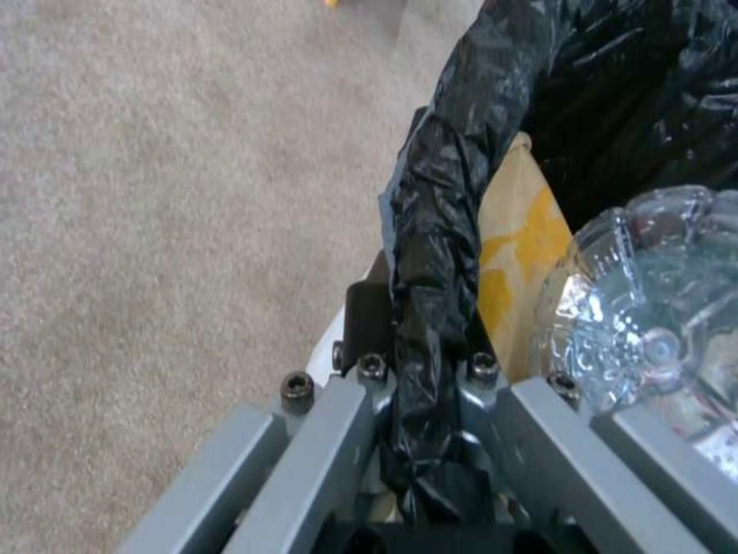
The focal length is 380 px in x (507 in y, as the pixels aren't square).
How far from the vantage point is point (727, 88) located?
156mm

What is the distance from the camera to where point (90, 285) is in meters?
0.379

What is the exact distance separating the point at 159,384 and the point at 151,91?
289 millimetres

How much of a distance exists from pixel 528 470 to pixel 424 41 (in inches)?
33.61

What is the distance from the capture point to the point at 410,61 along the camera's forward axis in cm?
77.0

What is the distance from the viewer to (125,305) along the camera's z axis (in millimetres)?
388

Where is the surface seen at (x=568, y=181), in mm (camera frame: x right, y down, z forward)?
(104, -36, 192)

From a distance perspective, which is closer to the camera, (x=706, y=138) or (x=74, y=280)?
(x=706, y=138)

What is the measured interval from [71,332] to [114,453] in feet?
0.322

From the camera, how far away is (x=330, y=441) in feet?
0.244

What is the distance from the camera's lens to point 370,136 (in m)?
0.642

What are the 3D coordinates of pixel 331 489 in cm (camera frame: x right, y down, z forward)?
(-0.7, 3.1, 7.1)

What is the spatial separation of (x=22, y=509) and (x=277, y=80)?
1.604 ft

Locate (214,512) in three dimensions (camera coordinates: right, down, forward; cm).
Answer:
(-2.6, 3.1, 6.4)

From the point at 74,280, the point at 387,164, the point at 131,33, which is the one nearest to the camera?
the point at 74,280

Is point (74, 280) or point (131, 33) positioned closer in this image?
point (74, 280)

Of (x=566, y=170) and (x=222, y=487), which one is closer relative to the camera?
(x=222, y=487)

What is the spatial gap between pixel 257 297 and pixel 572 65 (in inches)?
15.07

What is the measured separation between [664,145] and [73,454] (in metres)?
0.462

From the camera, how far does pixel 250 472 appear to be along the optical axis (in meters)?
0.074

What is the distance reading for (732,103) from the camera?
0.157m

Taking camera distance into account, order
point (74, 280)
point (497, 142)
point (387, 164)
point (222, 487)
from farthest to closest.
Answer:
point (387, 164)
point (74, 280)
point (497, 142)
point (222, 487)

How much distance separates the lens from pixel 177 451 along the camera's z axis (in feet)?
1.205
